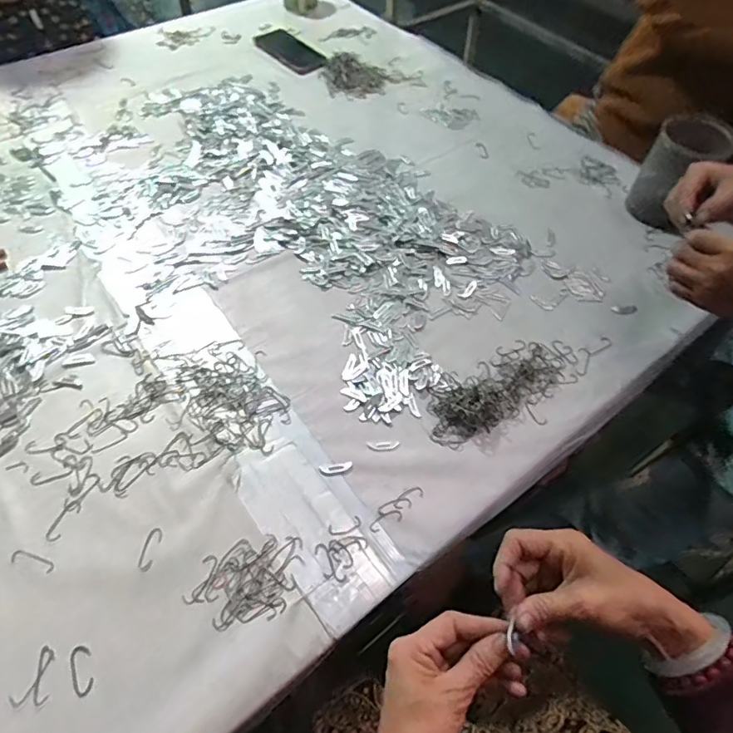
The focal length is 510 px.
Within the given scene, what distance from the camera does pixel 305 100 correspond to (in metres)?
1.002

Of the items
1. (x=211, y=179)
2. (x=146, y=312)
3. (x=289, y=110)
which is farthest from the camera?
(x=289, y=110)

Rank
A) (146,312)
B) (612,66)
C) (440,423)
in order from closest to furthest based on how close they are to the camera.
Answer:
(440,423) → (146,312) → (612,66)

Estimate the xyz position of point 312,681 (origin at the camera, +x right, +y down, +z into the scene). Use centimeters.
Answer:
(-9.1, 53.7, 87.1)

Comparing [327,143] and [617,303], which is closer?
[617,303]

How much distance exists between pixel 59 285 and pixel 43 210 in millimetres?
178

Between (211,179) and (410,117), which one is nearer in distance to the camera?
(211,179)

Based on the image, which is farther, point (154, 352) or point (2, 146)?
point (2, 146)

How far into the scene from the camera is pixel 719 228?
2.736ft

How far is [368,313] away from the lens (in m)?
0.702

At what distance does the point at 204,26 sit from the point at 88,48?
257mm

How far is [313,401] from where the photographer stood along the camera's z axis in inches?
24.43

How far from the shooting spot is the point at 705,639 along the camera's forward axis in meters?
0.355

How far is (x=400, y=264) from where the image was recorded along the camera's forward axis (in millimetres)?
751

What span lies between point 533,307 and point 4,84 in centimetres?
109.6

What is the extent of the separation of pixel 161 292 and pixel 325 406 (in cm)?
29.5

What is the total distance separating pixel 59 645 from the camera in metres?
0.470

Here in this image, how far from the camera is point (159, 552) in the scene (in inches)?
20.41

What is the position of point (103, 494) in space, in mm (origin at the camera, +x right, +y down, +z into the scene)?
(-283, 137, 550)

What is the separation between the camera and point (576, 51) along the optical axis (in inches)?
86.19

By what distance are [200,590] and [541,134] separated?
93.7 centimetres

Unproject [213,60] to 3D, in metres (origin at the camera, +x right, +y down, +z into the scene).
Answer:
(-0.329, -0.657, 1.096)

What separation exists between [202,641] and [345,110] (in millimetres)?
918
